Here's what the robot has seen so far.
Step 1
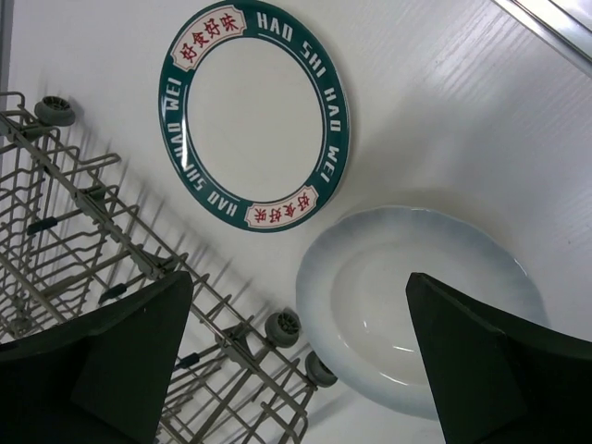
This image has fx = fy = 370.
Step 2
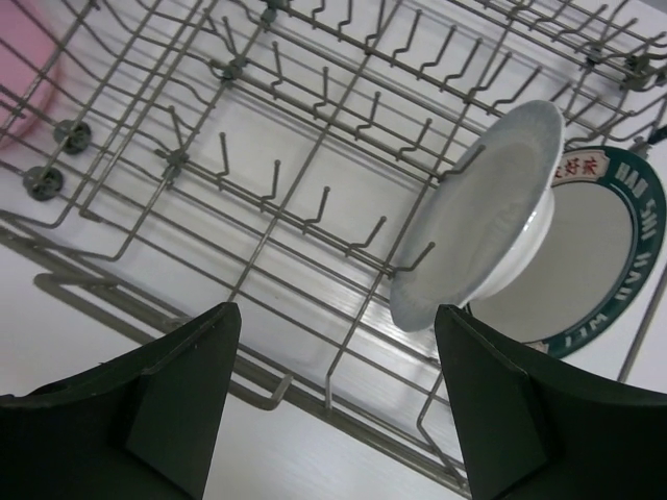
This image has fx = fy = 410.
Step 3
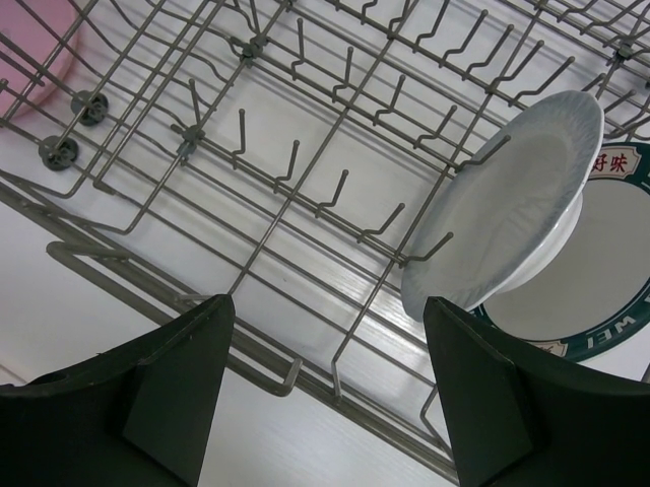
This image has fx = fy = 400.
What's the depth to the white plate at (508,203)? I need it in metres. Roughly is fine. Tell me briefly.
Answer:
It's 0.26m away.
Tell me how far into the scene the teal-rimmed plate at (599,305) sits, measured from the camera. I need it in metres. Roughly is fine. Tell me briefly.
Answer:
About 0.24m from the camera.
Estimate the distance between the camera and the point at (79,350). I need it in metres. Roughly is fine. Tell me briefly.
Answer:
Approximately 0.37m.
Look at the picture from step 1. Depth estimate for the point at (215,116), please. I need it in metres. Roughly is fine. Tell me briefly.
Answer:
0.31m or so.
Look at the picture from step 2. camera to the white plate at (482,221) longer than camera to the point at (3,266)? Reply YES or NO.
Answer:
NO
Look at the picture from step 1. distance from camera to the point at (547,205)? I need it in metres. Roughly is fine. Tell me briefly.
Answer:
0.23m or so.
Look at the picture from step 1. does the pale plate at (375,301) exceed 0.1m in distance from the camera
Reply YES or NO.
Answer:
YES
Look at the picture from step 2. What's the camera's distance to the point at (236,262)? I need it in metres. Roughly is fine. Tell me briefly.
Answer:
About 0.39m.
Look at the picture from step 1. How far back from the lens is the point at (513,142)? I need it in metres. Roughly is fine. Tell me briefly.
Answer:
Estimated at 0.23m.
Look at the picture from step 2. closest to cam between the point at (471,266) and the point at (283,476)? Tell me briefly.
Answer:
The point at (471,266), it seems.
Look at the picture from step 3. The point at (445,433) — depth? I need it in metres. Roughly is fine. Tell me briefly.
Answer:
About 0.36m.
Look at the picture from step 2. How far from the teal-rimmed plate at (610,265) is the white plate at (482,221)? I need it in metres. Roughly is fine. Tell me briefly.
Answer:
Estimated: 0.08m.
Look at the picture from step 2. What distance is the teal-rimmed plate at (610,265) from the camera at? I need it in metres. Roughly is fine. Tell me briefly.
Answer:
The depth is 0.25m.
